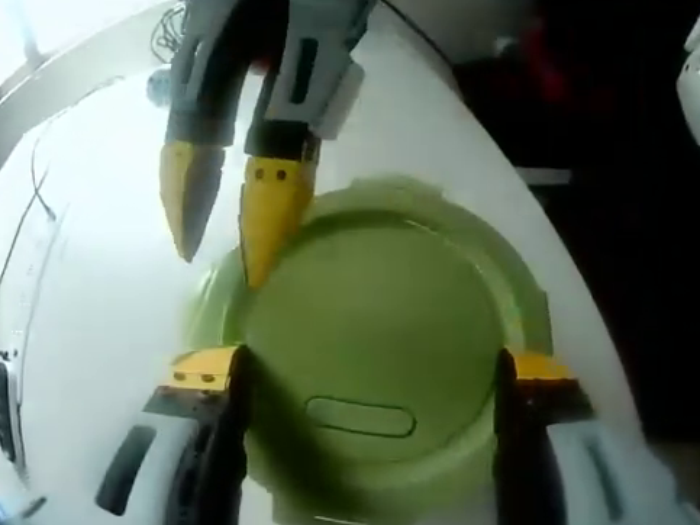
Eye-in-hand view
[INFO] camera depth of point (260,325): 138 millimeters.
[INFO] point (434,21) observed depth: 853 millimeters.
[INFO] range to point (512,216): 249 millimeters.
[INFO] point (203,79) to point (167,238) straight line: 196 millimeters.
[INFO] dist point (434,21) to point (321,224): 1160 millimeters.
